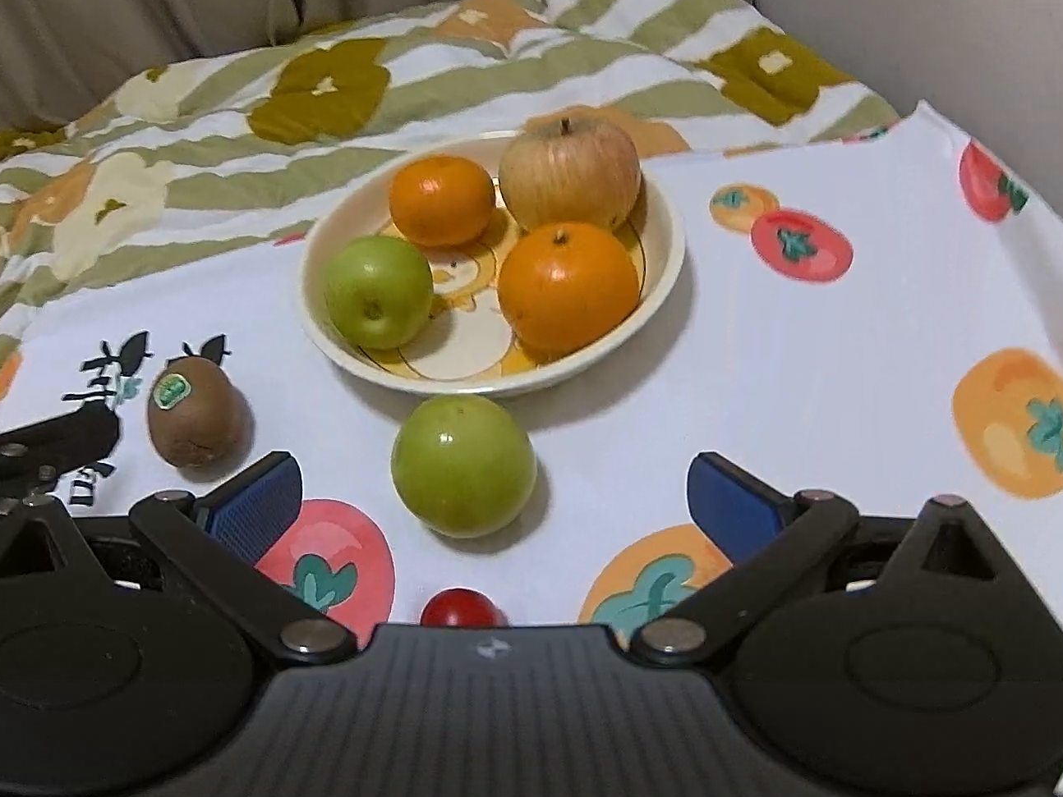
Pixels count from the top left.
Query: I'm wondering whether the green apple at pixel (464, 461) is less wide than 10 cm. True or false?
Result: True
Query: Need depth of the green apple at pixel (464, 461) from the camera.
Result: 20.8 cm
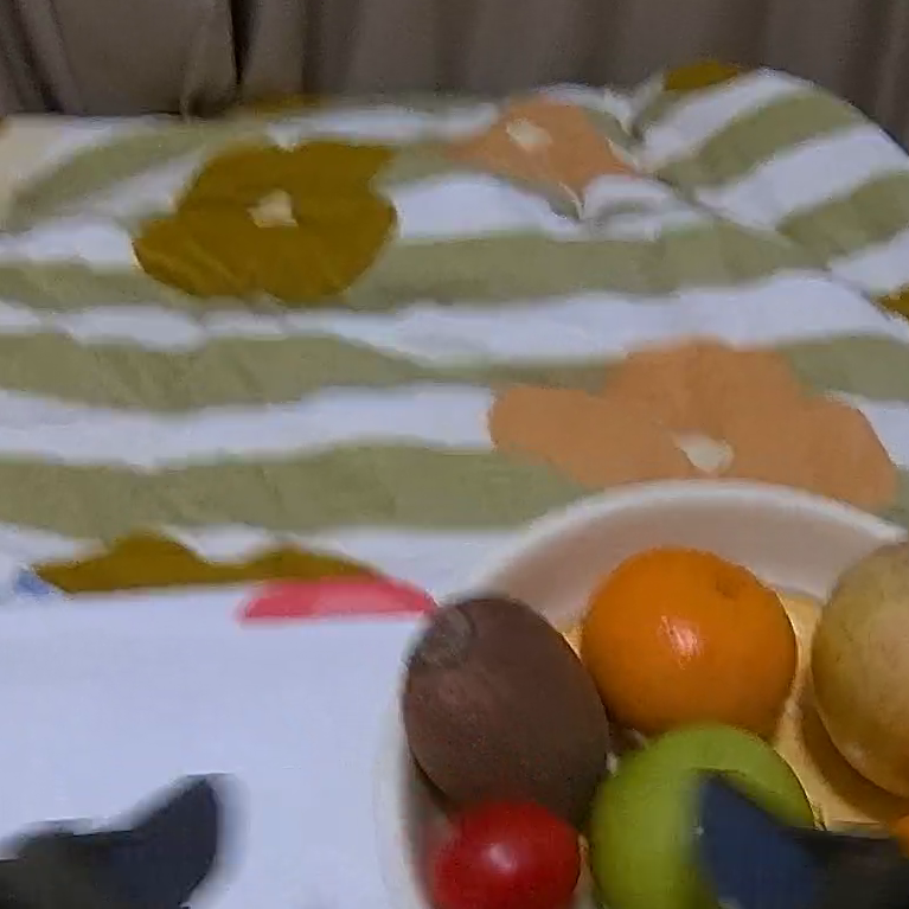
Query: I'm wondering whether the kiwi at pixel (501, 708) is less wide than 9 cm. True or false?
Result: True
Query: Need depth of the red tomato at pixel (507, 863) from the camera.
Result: 18.5 cm
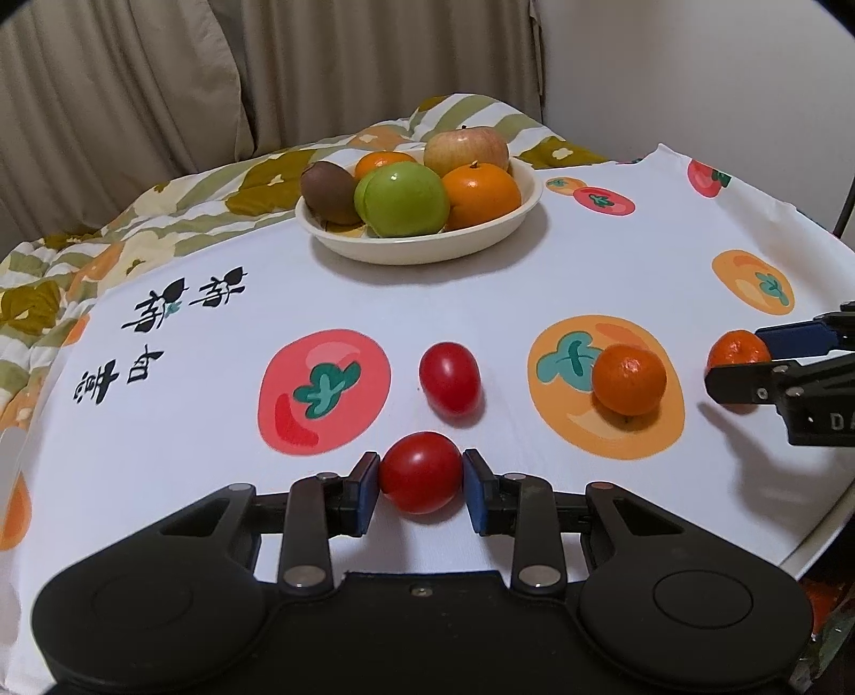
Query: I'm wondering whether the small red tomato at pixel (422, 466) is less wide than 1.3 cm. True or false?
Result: False
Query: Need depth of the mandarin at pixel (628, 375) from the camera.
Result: 16.0 cm
